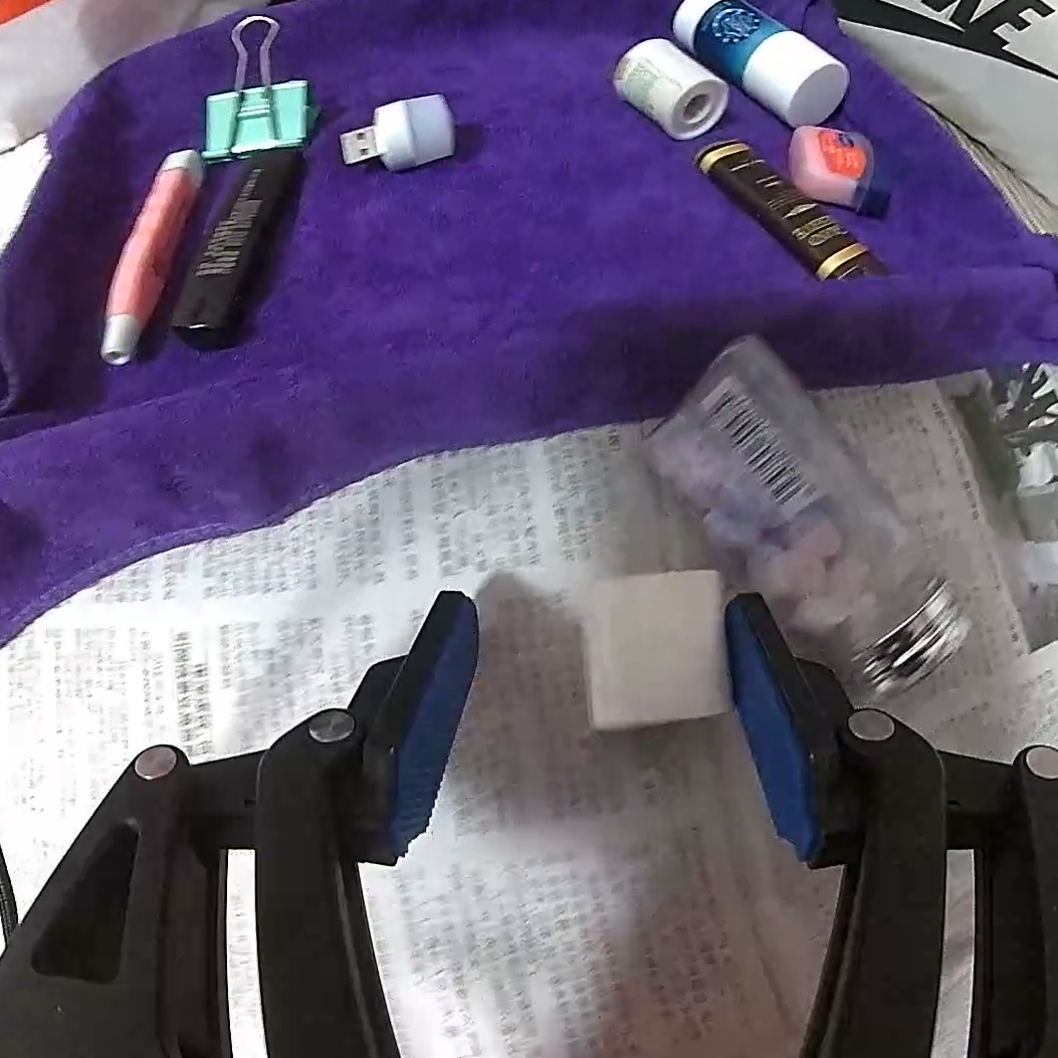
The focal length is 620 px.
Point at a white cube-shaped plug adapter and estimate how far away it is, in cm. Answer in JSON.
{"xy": [658, 650], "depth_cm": 10.7}
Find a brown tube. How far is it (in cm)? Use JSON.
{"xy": [792, 211], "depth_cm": 18.0}
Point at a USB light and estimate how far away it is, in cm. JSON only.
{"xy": [405, 136], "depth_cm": 16.8}
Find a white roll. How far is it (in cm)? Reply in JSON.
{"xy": [673, 87], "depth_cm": 18.5}
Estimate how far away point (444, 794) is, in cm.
11.2
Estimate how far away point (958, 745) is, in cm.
12.5
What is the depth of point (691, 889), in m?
0.11
